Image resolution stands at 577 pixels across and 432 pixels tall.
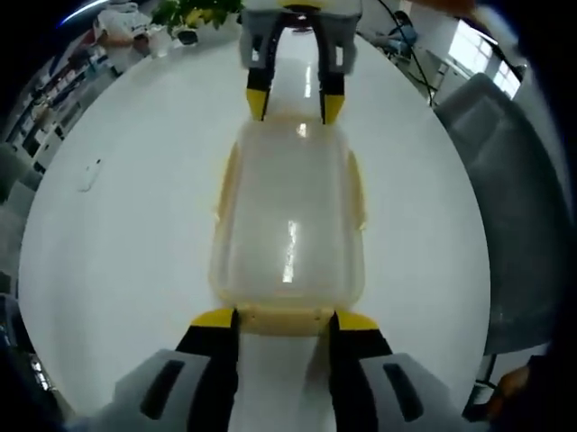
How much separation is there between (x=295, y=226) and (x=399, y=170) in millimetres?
134

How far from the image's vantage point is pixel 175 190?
0.529ft

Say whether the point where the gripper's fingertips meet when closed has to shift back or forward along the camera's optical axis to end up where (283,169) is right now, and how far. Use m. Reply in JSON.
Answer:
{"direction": "forward", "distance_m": 0.036}

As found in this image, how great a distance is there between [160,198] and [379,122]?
27.3 cm

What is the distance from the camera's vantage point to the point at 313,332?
0.11 metres

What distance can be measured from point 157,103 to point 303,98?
0.26 metres

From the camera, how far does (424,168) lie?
6.89 inches

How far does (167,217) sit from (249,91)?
5.48 inches

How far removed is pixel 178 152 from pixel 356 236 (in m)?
0.20

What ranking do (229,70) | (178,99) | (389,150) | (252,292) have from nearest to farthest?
(252,292) < (389,150) < (178,99) < (229,70)

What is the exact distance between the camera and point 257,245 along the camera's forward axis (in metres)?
0.13

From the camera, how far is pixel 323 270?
0.12 m

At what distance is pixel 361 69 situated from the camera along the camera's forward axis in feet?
0.91

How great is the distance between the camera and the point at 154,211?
15.3 centimetres

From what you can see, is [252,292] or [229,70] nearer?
[252,292]

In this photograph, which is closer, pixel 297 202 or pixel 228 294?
pixel 228 294

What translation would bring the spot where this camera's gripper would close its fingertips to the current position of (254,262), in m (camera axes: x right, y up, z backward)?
(-0.018, 0.024, -0.003)

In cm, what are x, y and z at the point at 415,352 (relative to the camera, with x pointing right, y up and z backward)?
(11.2, -11.0, -10.5)

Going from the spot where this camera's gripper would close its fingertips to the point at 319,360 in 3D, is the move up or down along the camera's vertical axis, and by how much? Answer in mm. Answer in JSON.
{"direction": "down", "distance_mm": 48}

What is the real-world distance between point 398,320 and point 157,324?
0.646 feet

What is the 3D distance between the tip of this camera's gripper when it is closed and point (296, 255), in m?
0.03

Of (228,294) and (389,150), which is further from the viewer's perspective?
(389,150)

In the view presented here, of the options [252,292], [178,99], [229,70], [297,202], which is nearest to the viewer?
[252,292]

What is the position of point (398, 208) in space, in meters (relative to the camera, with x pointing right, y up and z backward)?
(0.106, 0.014, -0.154)

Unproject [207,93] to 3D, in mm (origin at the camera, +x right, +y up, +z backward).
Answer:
(-121, 205, -229)

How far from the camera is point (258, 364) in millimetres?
108

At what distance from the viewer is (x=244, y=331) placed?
0.11 metres
